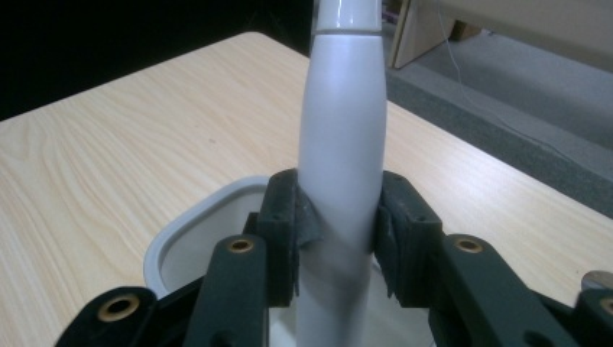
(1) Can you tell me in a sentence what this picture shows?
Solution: A black two-fingered gripper is holding a smooth, pale, tapered object upright above a table.
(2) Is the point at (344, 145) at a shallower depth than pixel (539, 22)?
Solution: yes
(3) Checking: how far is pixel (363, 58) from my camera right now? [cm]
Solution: Depth: 8.0 centimetres.
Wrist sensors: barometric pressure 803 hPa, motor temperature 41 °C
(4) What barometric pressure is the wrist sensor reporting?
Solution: 803 hPa
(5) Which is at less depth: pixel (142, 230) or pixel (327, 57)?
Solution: Pixel (327, 57) is nearer the lens.
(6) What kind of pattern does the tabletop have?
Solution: Light wood grain
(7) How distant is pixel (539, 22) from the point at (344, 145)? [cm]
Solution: Straight line: 152.5 centimetres.
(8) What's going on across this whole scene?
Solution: A dark gripper squeezes a pale, rounded, elongated object between its two jaws. Behind it, a light-coloured container with rounded corners sits on a table, and a grey floor with a thin cable running across it is visible beyond the table's edge.
